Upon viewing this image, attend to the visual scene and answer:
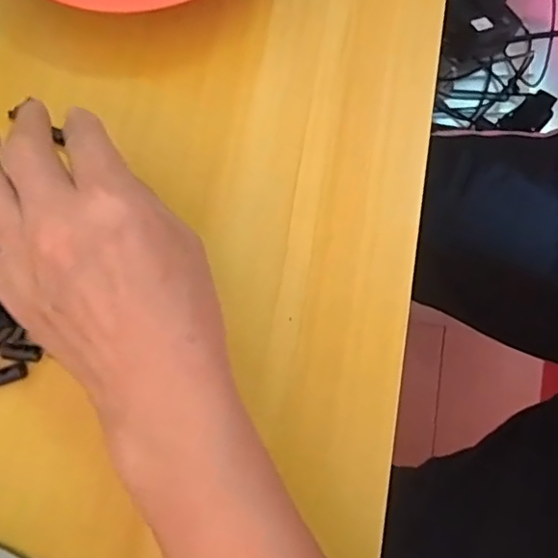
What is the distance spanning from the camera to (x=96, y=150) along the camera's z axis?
0.265 metres

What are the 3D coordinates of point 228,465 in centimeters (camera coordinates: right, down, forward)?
(-1.7, 6.6, 22.7)

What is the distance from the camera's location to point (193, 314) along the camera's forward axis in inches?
9.90

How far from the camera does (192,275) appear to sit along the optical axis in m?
0.258

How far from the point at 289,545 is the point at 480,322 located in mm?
325

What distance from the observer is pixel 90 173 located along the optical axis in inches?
9.93

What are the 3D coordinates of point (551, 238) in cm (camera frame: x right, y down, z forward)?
(21.1, -3.2, 43.3)

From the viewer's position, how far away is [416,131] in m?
0.332

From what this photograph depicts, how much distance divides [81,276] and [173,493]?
0.089m

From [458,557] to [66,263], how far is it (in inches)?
12.86

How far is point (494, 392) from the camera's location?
2.917ft

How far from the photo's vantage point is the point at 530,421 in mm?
467

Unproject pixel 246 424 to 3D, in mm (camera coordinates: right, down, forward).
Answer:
(-11, 55, 242)

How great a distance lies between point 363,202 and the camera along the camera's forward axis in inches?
13.05

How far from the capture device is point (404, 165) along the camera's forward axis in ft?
1.086

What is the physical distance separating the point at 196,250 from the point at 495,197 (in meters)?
0.278

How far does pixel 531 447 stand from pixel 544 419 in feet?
0.087

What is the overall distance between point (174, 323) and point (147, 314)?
11mm
